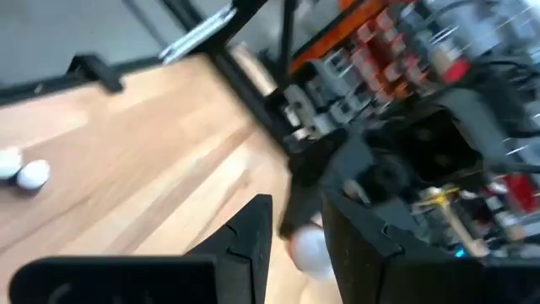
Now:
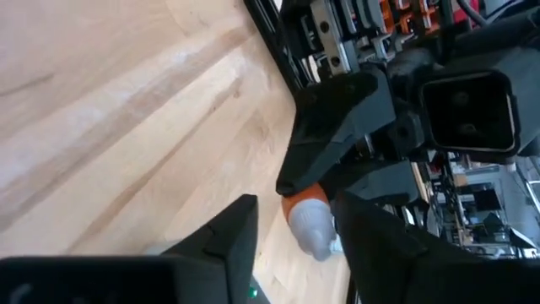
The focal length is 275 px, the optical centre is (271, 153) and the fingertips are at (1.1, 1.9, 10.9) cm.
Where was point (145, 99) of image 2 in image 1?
[164, 203]
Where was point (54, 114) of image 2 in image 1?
[88, 230]
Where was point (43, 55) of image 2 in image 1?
[82, 185]
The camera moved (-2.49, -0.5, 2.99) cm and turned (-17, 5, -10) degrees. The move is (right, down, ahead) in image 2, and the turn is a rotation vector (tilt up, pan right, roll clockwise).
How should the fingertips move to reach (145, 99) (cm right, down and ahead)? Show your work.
Match in image 1: (164, 203)
Lens distortion: small
Without the rotation = (164, 203) rotated by (17, -5, 10) degrees = (135, 99)
Parallax in x = 135 − 145 = -10 px
Pixels from centre = 135 − 271 = -136 px
Depth = (focal length × move right − pixels from centre × move ahead) ÷ parallax = (275 × (-2.49) − (-136) × 2.99) ÷ (-10) = (-684.75 − (-406.64)) ÷ (-10) = -278.11 ÷ (-10) = 27.8 cm
Right of the camera = (x − centre x) × depth ÷ focal length = (145 − 271) × 27.8 ÷ 275 = -12.7 cm
Down from the camera = (y − centre y) × depth ÷ focal length = (99 − 153) × 27.8 ÷ 275 = -5.5 cm
Offset = (right, down, depth) − fingertips = (-12.7, -5.5, 27.8) − (1.1, 1.9, 10.9) = (-13.8, -7.4, 16.9) cm
Between the fingers? no
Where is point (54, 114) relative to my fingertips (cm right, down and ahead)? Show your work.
Match in image 1: (88, 230)
Lens distortion: small
Without the rotation = (88, 230) rotated by (17, -5, 10) degrees = (52, 113)
Parallax in x = 52 − 54 = -2 px, too small to triangulate
Estimated depth ≈ 21.5 cm
Right of the camera ≈ -17.2 cm
Down from the camera ≈ -3.1 cm
Offset = (right, down, depth) − fingertips = (-17.2, -3.1, 21.5) − (1.1, 1.9, 10.9) = (-18.3, -5.0, 10.6) cm
Between the fingers? no
